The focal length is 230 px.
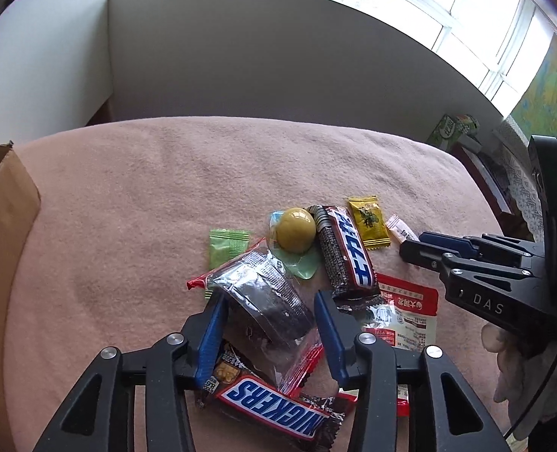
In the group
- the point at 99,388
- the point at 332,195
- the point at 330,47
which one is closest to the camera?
the point at 99,388

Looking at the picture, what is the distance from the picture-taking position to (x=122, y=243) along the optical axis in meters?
0.125

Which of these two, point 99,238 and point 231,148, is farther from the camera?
point 231,148

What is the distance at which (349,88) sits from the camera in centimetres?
57.5

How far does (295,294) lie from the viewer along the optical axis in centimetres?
11.4

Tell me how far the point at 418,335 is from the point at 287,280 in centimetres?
11.1

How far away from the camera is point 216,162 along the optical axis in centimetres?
17.8

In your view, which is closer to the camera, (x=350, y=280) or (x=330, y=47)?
(x=350, y=280)

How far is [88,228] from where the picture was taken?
12.3cm

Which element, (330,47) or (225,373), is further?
(330,47)

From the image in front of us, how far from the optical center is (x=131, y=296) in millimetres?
111

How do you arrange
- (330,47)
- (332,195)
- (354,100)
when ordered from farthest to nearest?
(354,100) → (330,47) → (332,195)

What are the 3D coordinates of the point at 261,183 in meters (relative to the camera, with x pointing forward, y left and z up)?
(0.177, 0.013, 0.033)

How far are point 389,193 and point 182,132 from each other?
206mm

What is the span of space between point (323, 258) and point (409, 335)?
0.084 m

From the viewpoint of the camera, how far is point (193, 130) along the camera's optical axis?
19.6 centimetres

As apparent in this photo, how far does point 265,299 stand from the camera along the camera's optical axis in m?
0.104

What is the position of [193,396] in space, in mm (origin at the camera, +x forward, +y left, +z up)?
(92, 44, -90)

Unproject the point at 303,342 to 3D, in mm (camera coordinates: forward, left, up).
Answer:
(106, -13, -58)

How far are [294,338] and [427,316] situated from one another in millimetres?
115

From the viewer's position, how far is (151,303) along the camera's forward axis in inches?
4.46

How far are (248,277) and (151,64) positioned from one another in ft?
2.081

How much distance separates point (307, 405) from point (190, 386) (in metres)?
0.062
